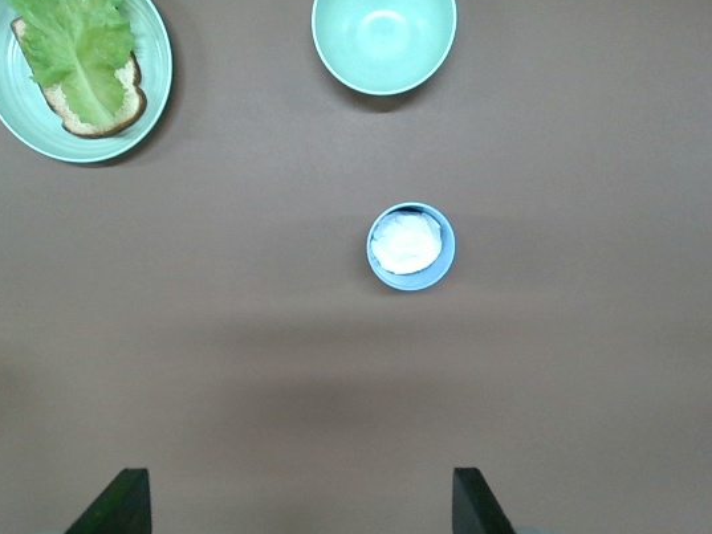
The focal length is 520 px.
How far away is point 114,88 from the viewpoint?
517 millimetres

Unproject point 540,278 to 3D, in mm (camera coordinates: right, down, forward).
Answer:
(202, 13, 571)

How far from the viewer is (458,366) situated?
0.583 metres

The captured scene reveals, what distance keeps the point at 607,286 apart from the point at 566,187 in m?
0.119

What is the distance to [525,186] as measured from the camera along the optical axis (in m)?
0.559

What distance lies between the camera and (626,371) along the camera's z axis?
58.5 centimetres

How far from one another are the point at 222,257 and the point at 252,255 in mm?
34

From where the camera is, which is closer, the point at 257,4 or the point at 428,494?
the point at 257,4

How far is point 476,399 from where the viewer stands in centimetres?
58.9

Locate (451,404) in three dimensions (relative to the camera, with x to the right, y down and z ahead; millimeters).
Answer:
(109, 159, 589)

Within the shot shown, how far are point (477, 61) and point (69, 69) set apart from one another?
41.6cm

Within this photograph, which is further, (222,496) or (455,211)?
(222,496)

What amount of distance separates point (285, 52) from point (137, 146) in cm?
18.9

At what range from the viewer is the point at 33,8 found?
503mm

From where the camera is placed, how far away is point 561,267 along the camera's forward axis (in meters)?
0.570

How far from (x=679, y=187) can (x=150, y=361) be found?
2.012 ft

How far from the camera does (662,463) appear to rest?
600 mm

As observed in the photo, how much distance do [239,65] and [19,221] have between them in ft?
0.990

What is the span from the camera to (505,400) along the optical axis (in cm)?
58.9

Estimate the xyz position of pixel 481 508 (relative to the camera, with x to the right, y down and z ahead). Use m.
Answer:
(0.031, 0.059, 0.123)
